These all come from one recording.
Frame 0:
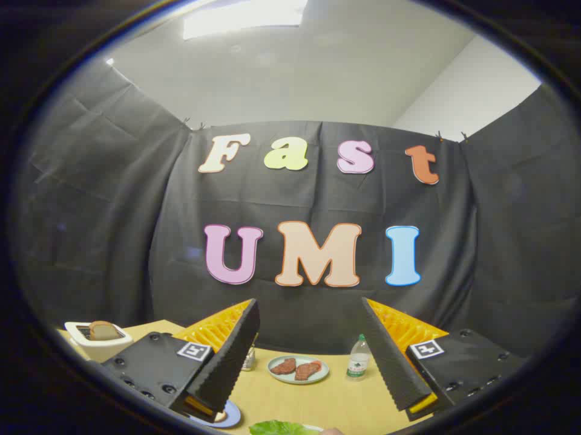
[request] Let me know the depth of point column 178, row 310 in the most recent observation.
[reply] about 78.3cm
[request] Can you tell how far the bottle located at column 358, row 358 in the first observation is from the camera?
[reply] about 38.2cm
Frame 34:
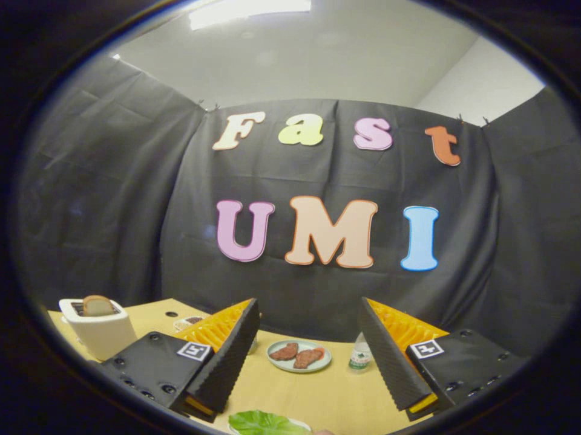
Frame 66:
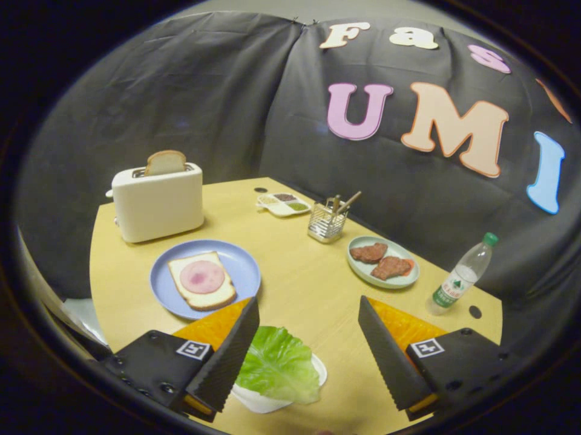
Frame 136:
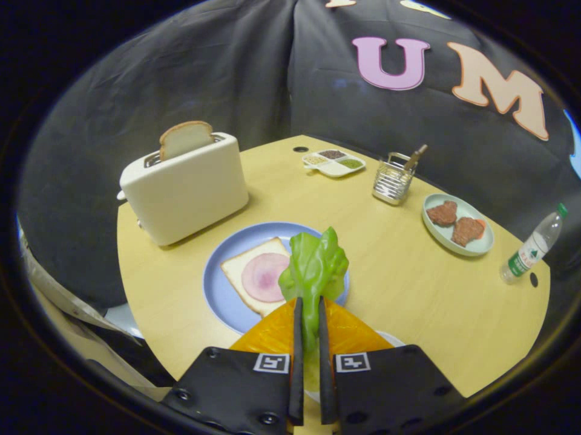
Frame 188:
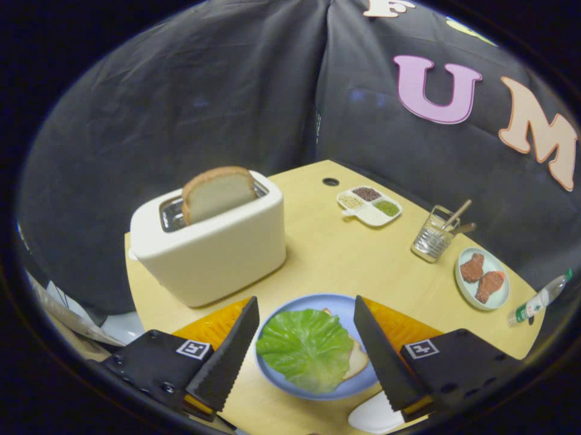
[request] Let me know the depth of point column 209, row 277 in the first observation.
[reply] about 82.1cm
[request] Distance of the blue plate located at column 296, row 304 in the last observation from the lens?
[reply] about 27.3cm
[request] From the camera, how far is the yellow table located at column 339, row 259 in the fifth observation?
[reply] about 37.6cm
